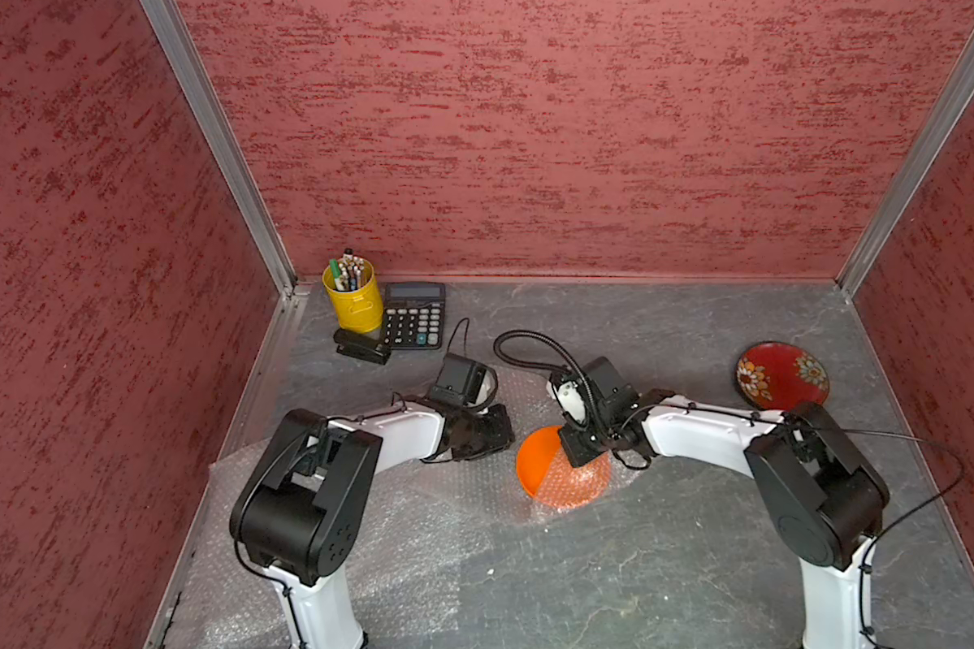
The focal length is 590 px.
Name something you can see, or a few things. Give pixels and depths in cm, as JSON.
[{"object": "bubble wrapped pink plate", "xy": [439, 531], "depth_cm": 88.9}, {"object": "clear bubble wrap sheet", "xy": [408, 590], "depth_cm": 83.8}, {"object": "pens in cup", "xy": [348, 270], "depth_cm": 100.9}, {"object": "black stapler", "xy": [372, 346], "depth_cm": 108.1}, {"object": "yellow pen cup", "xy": [358, 311], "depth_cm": 108.3}, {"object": "black calculator", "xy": [413, 315], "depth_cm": 114.7}]
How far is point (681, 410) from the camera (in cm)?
68.6
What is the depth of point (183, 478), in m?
0.92
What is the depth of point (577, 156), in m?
1.03
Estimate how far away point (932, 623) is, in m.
0.82
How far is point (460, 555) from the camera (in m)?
0.86
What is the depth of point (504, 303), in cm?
120.0
